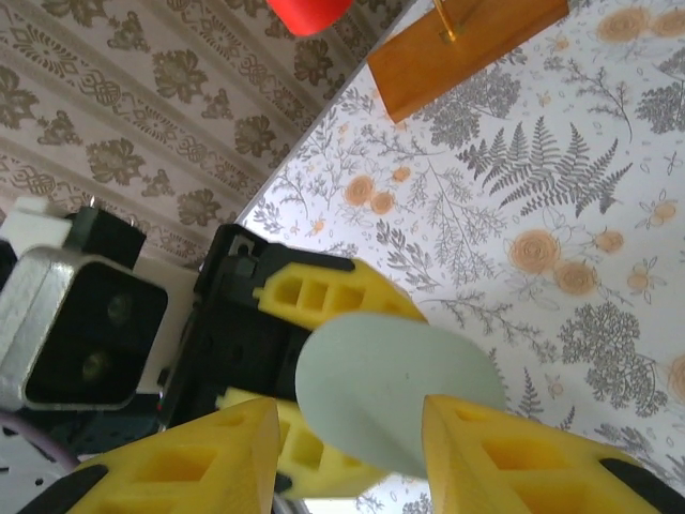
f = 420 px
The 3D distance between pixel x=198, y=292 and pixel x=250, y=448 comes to 5 in.
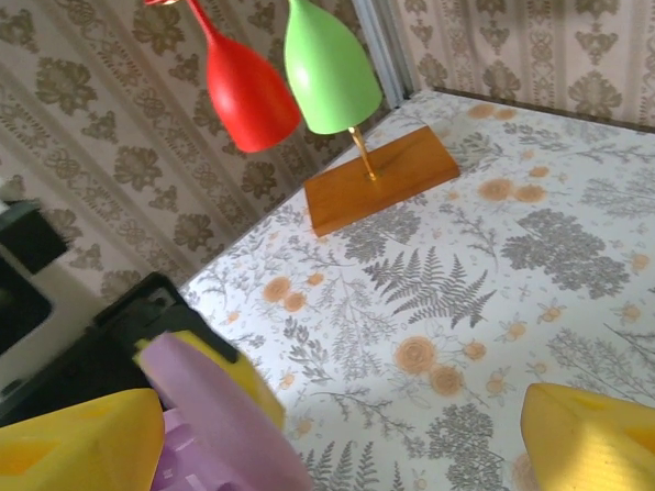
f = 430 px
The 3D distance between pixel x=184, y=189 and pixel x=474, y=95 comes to 19 in.
